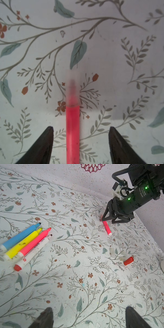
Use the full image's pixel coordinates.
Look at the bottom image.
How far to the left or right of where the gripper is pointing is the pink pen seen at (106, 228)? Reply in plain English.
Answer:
In the left-right direction, the pink pen seen at (106, 228) is displaced from the claw by 8.0 centimeters to the right.
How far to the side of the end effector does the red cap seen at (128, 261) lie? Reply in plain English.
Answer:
Taken left-right from the claw, the red cap seen at (128, 261) is located 14.7 centimeters to the right.
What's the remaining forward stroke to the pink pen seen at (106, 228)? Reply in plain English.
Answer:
The approach-axis offset between the TCP and the pink pen seen at (106, 228) is 39.8 centimeters.
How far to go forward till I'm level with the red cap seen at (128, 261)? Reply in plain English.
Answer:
In the pointing direction, the distance still to close between the jaws and the red cap seen at (128, 261) is 26.9 centimeters.
